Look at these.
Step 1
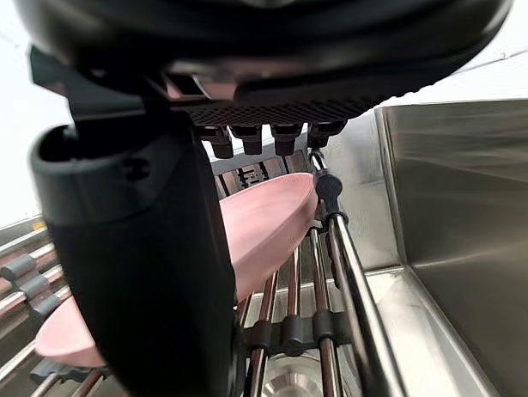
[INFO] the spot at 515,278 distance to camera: 145mm
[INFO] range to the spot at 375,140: 279mm
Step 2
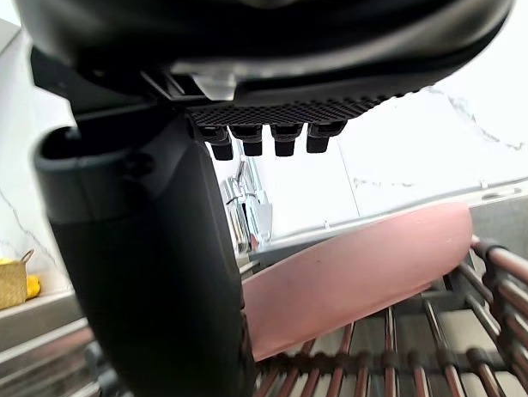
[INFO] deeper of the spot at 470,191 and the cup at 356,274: the spot at 470,191
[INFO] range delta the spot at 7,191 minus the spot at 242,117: 703mm
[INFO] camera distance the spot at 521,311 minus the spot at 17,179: -635mm
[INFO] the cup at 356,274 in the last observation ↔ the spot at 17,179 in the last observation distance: 1002mm
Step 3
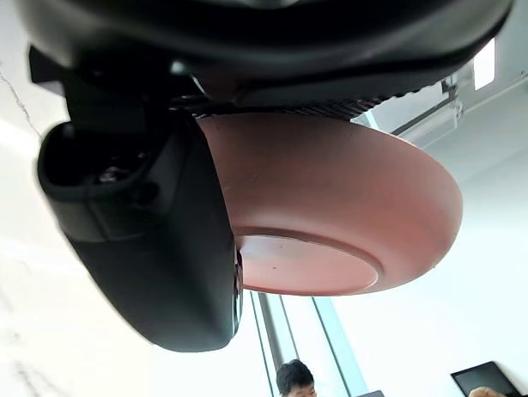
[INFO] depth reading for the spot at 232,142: 94mm
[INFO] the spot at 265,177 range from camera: 93mm
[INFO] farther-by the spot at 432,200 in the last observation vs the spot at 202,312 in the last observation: 33mm
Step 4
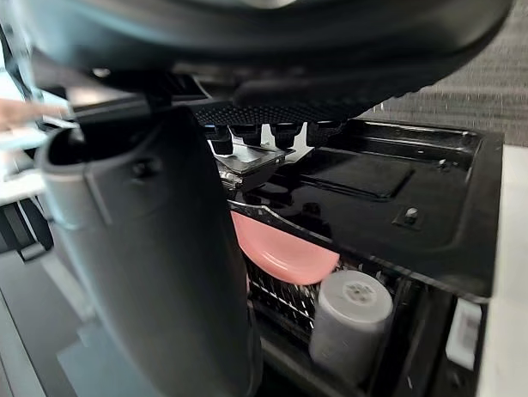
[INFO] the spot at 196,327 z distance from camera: 65mm
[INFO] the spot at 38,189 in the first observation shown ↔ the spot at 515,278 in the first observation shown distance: 213mm
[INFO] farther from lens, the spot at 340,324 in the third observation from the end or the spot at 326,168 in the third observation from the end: the spot at 326,168 in the third observation from the end
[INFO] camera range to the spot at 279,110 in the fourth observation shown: 79mm
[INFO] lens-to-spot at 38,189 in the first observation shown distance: 47mm
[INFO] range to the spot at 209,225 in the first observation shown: 64mm
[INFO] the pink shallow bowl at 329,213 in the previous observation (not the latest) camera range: 97mm
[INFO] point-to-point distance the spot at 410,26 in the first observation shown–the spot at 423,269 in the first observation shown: 303mm
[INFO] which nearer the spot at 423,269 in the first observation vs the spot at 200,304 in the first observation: the spot at 200,304 in the first observation
